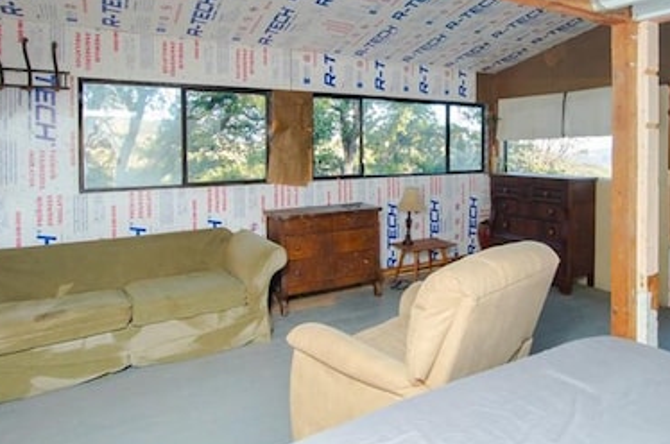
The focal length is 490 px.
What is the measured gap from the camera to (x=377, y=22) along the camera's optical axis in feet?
13.3

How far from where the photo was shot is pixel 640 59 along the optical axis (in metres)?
2.42

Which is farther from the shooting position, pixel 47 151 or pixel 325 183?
pixel 325 183

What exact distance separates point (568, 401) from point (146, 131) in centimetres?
365

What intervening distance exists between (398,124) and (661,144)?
97.6 inches

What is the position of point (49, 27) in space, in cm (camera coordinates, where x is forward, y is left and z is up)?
(368, 197, 138)

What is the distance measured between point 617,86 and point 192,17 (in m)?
2.97

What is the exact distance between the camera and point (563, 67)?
461cm

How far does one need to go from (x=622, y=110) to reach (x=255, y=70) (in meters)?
2.98

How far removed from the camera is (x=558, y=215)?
14.2ft

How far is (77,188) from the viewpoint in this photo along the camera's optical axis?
153 inches

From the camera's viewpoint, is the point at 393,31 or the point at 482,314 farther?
the point at 393,31

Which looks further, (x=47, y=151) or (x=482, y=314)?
(x=47, y=151)

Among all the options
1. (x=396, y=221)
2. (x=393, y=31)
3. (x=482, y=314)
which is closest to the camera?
(x=482, y=314)

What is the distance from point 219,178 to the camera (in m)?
4.32

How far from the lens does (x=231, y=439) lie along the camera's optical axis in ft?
7.98

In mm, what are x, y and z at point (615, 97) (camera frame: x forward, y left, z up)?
(2502, -1564, 695)

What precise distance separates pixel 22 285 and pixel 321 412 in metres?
2.39

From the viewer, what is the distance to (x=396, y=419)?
4.25 ft

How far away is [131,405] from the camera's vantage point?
2.83m

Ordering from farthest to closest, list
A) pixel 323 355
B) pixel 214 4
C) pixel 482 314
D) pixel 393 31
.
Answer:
pixel 393 31 → pixel 214 4 → pixel 323 355 → pixel 482 314

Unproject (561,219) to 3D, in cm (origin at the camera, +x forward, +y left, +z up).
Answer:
(429, -210, 3)

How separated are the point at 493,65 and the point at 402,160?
1.51m
